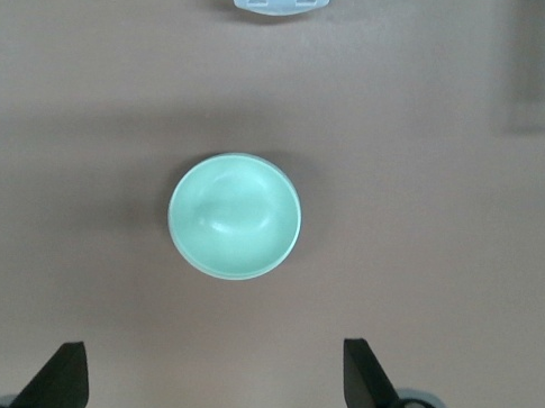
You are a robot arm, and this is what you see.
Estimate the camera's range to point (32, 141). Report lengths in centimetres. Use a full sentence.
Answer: The depth of point (32, 141) is 46 cm.
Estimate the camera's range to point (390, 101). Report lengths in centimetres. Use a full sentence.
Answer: The depth of point (390, 101) is 46 cm.
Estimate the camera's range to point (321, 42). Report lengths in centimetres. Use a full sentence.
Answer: The depth of point (321, 42) is 44 cm.
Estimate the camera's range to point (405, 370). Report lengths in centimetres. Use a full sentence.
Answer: The depth of point (405, 370) is 56 cm.
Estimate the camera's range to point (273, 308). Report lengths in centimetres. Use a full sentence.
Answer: The depth of point (273, 308) is 53 cm.
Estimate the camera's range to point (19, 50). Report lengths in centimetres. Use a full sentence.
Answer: The depth of point (19, 50) is 43 cm.
